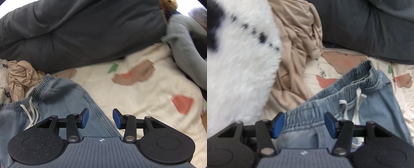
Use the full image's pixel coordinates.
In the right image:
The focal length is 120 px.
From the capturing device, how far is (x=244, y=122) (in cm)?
10.4

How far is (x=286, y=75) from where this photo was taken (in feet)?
0.77

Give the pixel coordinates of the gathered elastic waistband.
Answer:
(338,88)

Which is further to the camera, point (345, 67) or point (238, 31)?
point (345, 67)

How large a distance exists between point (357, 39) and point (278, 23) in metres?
0.29

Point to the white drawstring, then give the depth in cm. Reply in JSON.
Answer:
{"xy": [357, 106], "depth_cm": 30.6}

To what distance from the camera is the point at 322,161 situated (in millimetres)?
53

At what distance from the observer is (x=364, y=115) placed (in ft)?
1.08

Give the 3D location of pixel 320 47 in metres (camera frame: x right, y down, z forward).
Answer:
(0.030, -0.106, 0.350)

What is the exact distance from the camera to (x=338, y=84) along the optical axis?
306 millimetres

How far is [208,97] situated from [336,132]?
107 mm

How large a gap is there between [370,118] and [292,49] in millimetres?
296

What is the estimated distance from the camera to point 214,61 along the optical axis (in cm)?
7.1

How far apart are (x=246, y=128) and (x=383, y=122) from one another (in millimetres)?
398

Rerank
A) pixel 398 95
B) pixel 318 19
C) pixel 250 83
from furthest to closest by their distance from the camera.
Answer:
pixel 398 95, pixel 318 19, pixel 250 83

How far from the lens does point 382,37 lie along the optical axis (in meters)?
0.39

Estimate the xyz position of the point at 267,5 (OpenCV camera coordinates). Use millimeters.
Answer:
(-59, -112, 141)

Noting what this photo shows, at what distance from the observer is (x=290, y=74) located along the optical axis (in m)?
0.23

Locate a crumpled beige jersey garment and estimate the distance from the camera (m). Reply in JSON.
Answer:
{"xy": [298, 38], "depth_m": 0.235}

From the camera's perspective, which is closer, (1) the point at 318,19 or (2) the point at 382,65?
(1) the point at 318,19
